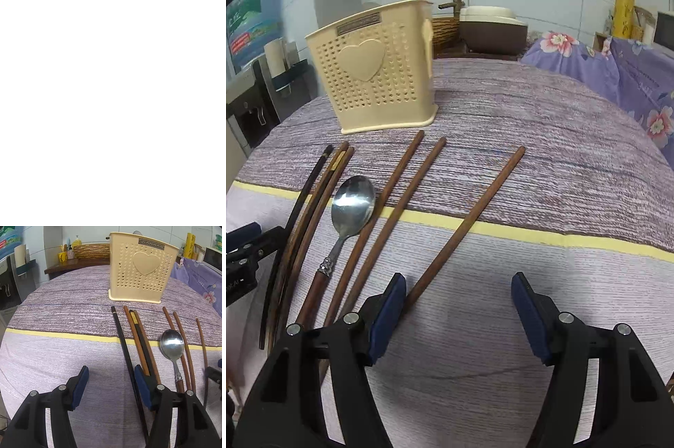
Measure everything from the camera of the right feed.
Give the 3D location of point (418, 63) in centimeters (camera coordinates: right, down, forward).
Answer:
(-3.4, -16.5, 17.0)

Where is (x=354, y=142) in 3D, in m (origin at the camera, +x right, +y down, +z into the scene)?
(-0.120, -0.100, 0.231)

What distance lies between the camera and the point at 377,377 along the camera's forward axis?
0.316 ft

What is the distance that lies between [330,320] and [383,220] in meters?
0.09

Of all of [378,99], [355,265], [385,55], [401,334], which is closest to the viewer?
[401,334]

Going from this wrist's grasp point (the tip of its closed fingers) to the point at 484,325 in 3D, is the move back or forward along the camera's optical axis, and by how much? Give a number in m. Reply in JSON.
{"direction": "back", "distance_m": 0.018}

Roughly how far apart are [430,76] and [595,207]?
0.731 ft

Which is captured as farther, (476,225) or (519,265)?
(476,225)

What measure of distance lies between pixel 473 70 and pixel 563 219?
401mm

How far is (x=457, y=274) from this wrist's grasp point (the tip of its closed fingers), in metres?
0.005

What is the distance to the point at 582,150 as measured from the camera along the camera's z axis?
19.6cm

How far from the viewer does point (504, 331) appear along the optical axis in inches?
4.24

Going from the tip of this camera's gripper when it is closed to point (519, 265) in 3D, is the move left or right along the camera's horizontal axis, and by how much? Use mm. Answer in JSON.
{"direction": "right", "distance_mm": 39}

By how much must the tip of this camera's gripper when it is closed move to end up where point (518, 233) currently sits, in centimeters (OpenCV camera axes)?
(4.2, -2.9, 1.6)

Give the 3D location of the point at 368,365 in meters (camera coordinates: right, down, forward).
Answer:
(-0.031, 0.053, 0.062)

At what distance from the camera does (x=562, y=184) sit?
0.552 ft

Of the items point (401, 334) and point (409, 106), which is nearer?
point (401, 334)

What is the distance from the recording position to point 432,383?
0.09m

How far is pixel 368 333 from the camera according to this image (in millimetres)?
70

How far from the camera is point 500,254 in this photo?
137mm

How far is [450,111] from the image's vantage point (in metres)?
0.25

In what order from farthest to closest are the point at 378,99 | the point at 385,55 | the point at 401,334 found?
the point at 378,99 > the point at 385,55 > the point at 401,334

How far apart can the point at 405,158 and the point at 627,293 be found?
0.726 ft

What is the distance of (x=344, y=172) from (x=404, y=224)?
4.04 inches

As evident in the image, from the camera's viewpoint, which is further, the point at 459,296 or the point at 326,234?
the point at 326,234

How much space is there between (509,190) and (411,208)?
81mm

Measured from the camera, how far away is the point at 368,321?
0.08 m
